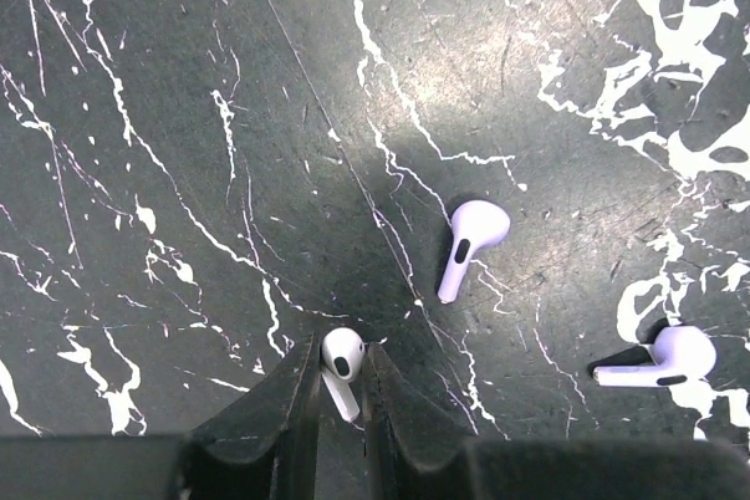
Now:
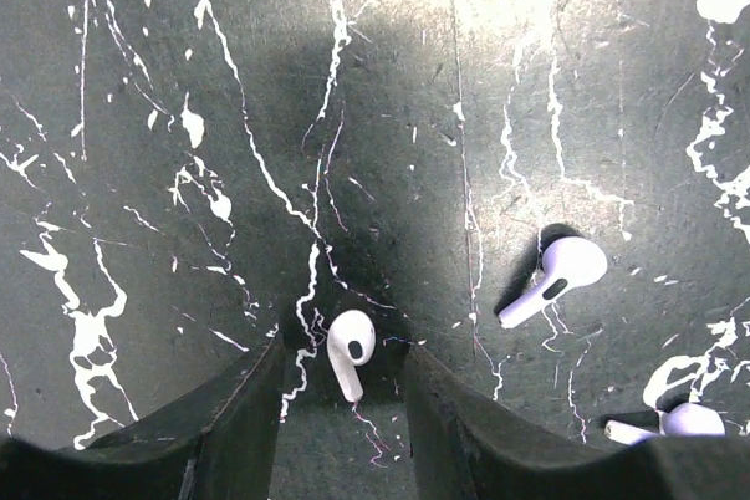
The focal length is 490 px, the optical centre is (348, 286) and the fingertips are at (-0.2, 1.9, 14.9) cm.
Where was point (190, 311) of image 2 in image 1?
[189, 367]
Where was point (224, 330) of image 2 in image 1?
[219, 376]
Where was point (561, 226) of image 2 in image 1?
[460, 198]
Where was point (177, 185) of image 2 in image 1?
[149, 266]
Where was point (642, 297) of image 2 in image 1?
[566, 237]
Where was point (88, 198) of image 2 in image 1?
[92, 297]
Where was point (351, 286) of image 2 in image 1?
[305, 307]
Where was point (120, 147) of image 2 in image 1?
[102, 251]
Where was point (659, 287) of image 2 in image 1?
[578, 222]
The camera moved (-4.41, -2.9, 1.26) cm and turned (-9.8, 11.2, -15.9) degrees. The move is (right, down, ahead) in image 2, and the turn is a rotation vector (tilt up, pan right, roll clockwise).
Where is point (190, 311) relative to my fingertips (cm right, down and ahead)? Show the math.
Same point in image 1: (189, 367)
Lens distortion: small
With the camera's turn undone = (189, 367) rotated by (9.8, -11.2, 15.9) degrees = (71, 222)
Disparity in x = 71 - 190 = -119 px
Pixels from centre = 71 - 348 = -277 px
Depth = (focal length × move right - pixels from centre × move ahead) / disparity = (490 × (-4.41) - (-277) × 1.26) / (-119) = (-2160.9 - (-349.02)) / (-119) = -1811.88 / (-119) = 15.2 cm
Right of the camera = (x - centre x) × depth / focal length = (190 - 348) × 15.2 / 490 = -4.9 cm
Down from the camera = (y - centre y) × depth / focal length = (311 - 286) × 15.2 / 490 = 0.8 cm
Offset = (right, down, depth) - fingertips = (-4.9, 0.8, 15.2) - (-0.2, 1.9, 14.9) = (-4.7, -1.1, 0.3) cm
Between the fingers? maybe
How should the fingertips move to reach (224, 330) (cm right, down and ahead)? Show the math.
Same point in image 1: (219, 376)
Lens distortion: small
With the camera's turn undone = (219, 376) rotated by (9.8, -11.2, 15.9) degrees = (103, 241)
Disparity in x = 103 - 224 = -121 px
Pixels from centre = 103 - 348 = -245 px
Depth = (focal length × move right - pixels from centre × move ahead) / disparity = (490 × (-4.41) - (-245) × 1.26) / (-121) = (-2160.9 - (-308.7)) / (-121) = -1852.2 / (-121) = 15.3 cm
Right of the camera = (x - centre x) × depth / focal length = (224 - 348) × 15.3 / 490 = -3.9 cm
Down from the camera = (y - centre y) × depth / focal length = (330 - 286) × 15.3 / 490 = 1.4 cm
Offset = (right, down, depth) - fingertips = (-3.9, 1.4, 15.3) - (-0.2, 1.9, 14.9) = (-3.7, -0.5, 0.4) cm
Between the fingers? maybe
